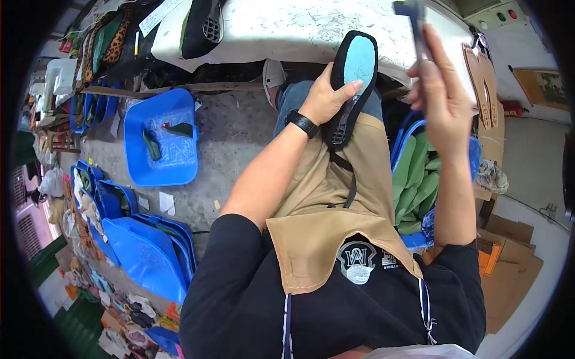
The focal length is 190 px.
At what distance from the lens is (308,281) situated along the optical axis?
192 mm

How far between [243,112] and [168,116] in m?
0.51

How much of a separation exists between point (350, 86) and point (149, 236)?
37.84 inches

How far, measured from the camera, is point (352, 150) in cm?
40.1

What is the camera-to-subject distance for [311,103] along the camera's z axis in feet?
1.03

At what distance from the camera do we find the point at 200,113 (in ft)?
3.01

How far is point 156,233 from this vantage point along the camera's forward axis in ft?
2.19

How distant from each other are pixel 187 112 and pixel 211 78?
0.856 ft

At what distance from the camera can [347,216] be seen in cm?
28.8

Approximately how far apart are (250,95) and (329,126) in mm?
669

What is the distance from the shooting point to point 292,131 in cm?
32.6

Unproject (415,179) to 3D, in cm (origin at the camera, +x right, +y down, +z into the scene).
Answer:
(45.6, 1.6, 59.7)

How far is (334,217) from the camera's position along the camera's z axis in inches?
11.24

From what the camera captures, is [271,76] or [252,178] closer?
[252,178]

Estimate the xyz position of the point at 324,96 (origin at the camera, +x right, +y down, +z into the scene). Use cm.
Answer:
(5.1, -13.8, 30.1)

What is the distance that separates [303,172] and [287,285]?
255 millimetres

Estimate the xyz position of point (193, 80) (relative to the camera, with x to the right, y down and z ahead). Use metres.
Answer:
(-0.588, -0.540, 0.838)

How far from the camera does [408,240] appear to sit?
70.6 cm

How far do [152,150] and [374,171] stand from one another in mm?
1218
